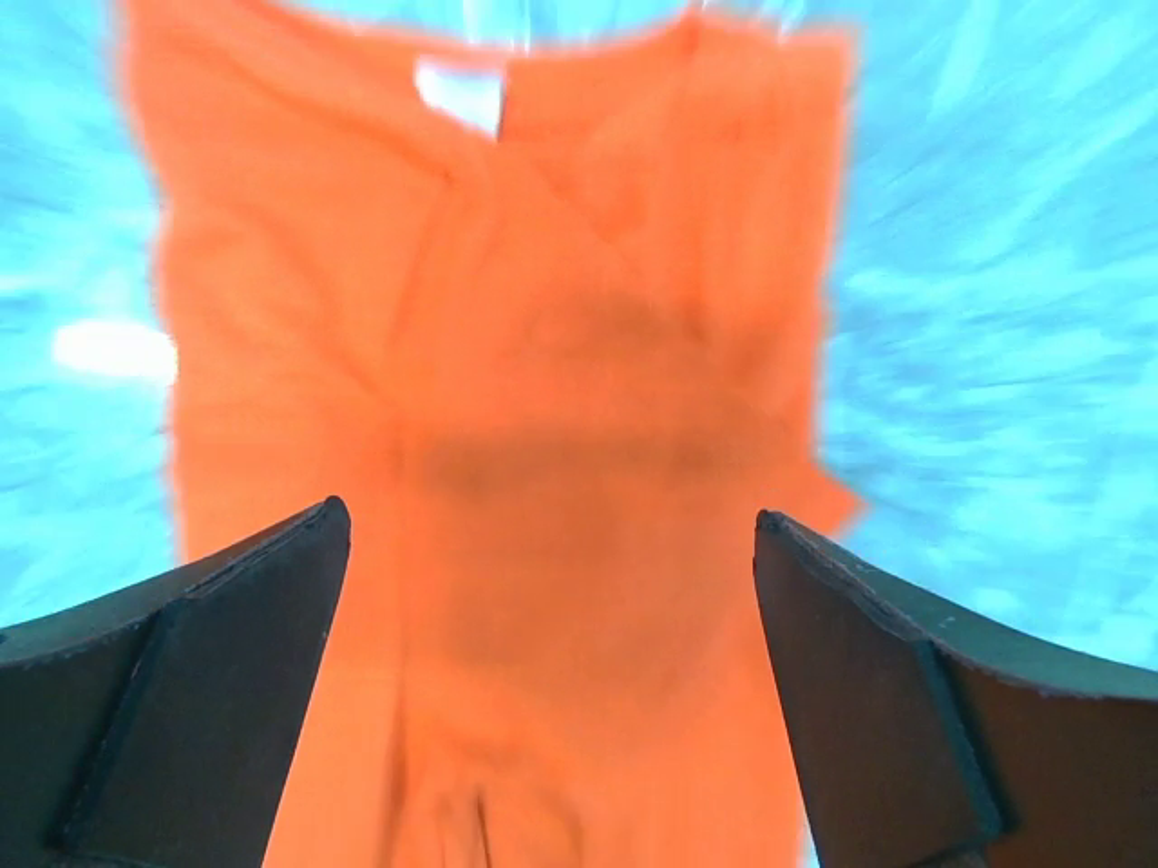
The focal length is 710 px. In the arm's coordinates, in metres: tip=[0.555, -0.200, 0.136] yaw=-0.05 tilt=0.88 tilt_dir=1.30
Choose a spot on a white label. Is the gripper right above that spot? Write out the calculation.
White label: at (467, 94)
Going straight down, the gripper lands at: (487, 479)
Offset right in the picture ≈ -0.008 m
Offset up in the picture ≈ 0.131 m
Picture right, in the arm's axes = (cos(yaw), sin(yaw)) = (cos(-0.05), sin(-0.05)) = (0.999, -0.050)
Picture up, in the arm's axes = (-sin(yaw), cos(yaw)) = (0.050, 0.999)
Move = offset right × picture right + offset up × picture up = -0.008 × (0.999, -0.050) + 0.131 × (0.050, 0.999) = (-0.001, 0.131) m
Target = tip + move = (0.555, -0.200) + (-0.001, 0.131) = (0.554, -0.069) m
Length of the move = √((-0.001)² + 0.131²) = 0.131 m
Lined up (within 0.02 m)? 0.131 ≥ 0.02, so no
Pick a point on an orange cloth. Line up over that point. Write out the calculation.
Orange cloth: at (532, 342)
Going straight down, the gripper lands at: (487, 479)
Offset right in the picture ≈ 0.017 m
Offset up in the picture ≈ 0.048 m
Picture right, in the arm's axes = (cos(yaw), sin(yaw)) = (cos(-0.05), sin(-0.05)) = (0.999, -0.050)
Picture up, in the arm's axes = (-sin(yaw), cos(yaw)) = (0.050, 0.999)
Move = offset right × picture right + offset up × picture up = 0.017 × (0.999, -0.050) + 0.048 × (0.050, 0.999) = (0.019, 0.047) m
Target = tip + move = (0.555, -0.200) + (0.019, 0.047) = (0.574, -0.153) m
Length of the move = √(0.019² + 0.047²) = 0.051 m
Lined up before the move (within 0.02 m)? 0.051 ≥ 0.02, so no
